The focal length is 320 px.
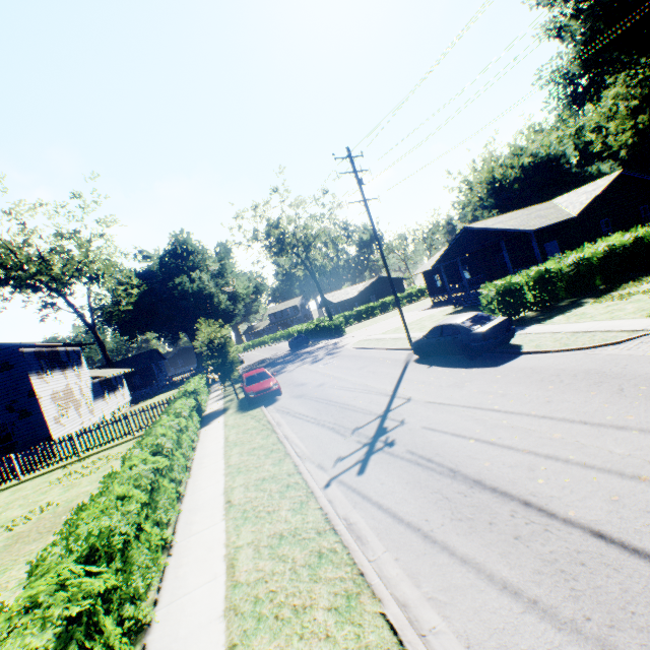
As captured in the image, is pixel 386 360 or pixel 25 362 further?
pixel 25 362

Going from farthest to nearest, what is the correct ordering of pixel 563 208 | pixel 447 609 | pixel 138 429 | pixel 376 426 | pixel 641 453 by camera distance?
pixel 563 208, pixel 138 429, pixel 376 426, pixel 641 453, pixel 447 609

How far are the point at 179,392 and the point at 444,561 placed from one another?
18329 mm

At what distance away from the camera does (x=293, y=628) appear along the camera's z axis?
13.5 ft

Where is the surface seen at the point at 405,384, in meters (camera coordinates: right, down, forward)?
(3.18, 2.34, 12.81)

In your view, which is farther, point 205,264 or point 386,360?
point 205,264

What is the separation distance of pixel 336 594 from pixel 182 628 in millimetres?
2365

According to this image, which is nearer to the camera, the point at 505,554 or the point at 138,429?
the point at 505,554

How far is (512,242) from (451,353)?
21.7 m

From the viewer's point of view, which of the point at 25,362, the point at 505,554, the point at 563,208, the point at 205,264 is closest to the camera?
the point at 505,554

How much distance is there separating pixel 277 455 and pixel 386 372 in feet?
24.8

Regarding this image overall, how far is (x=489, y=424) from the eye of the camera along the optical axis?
25.2 ft

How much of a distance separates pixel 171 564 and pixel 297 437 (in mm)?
5288

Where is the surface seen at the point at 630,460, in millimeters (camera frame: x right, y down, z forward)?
(4816, 2140, 5129)

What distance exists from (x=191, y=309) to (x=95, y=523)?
57.9 meters

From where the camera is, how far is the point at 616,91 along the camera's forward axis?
38.9 meters

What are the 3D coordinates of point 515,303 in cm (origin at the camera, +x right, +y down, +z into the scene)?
(979, -112, 1670)

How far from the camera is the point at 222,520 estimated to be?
7.21 meters

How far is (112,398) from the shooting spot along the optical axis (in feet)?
118

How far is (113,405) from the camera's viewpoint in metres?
35.5

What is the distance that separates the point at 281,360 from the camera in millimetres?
36594

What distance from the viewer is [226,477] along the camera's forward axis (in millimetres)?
9398

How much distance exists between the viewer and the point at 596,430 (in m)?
6.13
